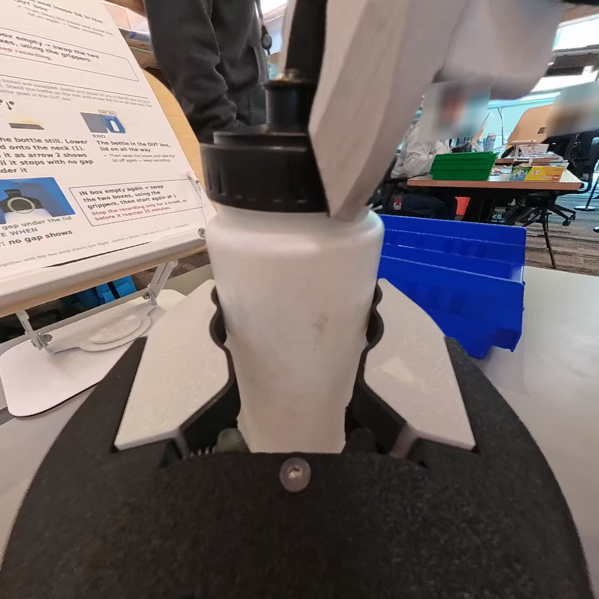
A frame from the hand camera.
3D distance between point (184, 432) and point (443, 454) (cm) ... 6.0
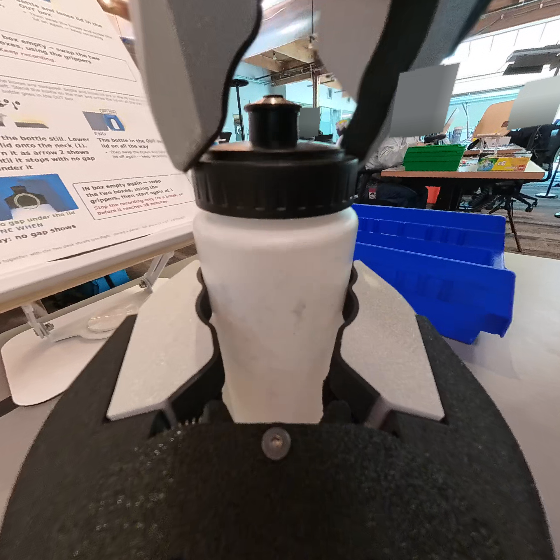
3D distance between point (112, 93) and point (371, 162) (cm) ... 189.5
